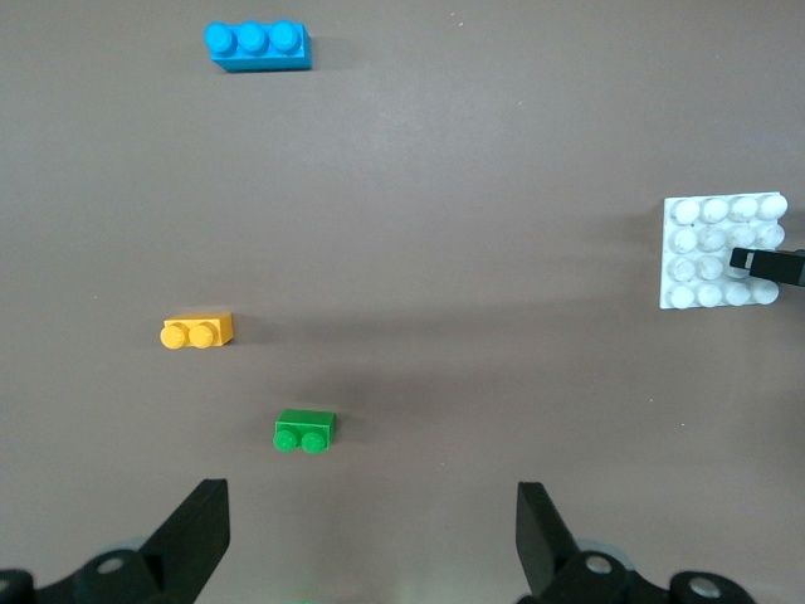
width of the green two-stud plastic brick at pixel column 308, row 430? 0.064 m
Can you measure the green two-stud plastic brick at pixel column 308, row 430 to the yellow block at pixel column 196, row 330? 0.168 m
